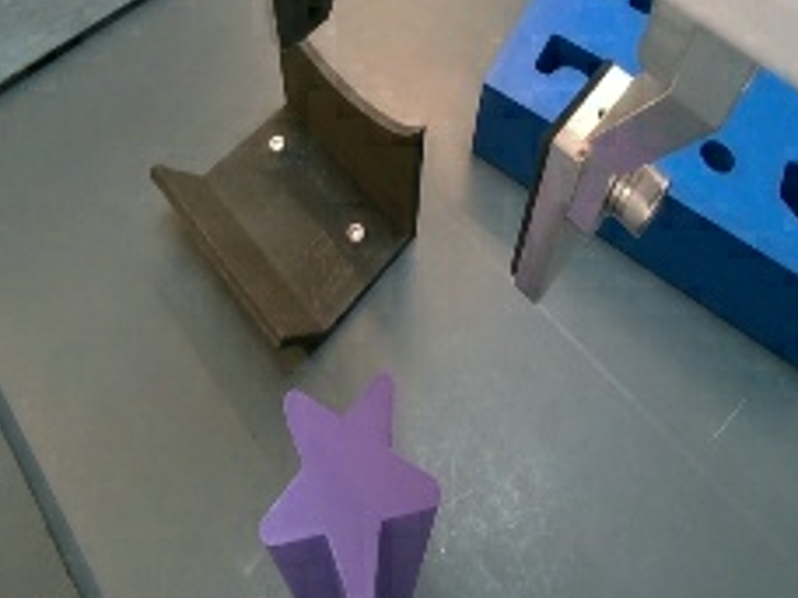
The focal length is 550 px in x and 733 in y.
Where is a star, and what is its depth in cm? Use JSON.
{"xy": [351, 536], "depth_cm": 12.6}
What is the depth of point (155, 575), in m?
0.26
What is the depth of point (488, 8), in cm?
44.2
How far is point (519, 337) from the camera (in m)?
0.32
